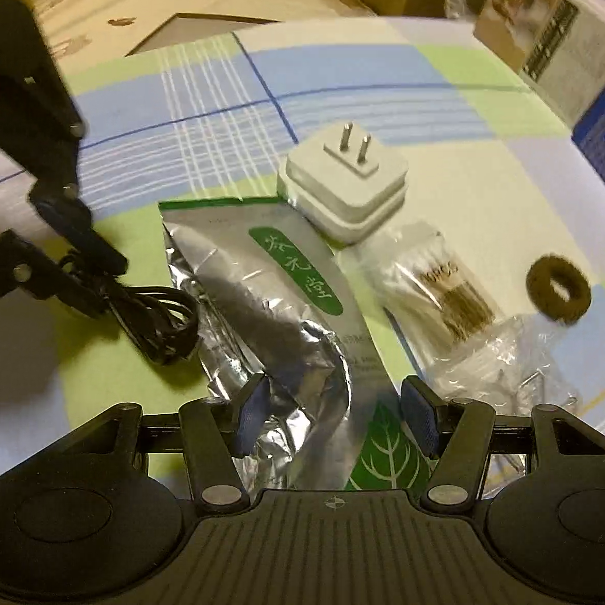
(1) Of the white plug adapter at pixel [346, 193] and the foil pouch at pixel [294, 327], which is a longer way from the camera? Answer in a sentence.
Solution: Comparing how far the white plug adapter at pixel [346, 193] and the foil pouch at pixel [294, 327] are from the camera, the farther is the white plug adapter.
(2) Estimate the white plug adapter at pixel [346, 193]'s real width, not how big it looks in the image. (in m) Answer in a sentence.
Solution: The width across the white plug adapter at pixel [346, 193] works out to 0.065 m.
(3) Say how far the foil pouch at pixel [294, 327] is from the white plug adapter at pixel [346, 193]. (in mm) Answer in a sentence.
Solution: The distance from the foil pouch at pixel [294, 327] to the white plug adapter at pixel [346, 193] is 85 mm.
